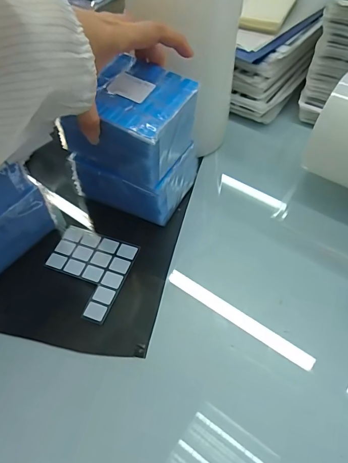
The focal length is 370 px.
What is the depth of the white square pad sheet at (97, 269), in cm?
40.1
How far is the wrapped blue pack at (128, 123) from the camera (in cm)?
38.4
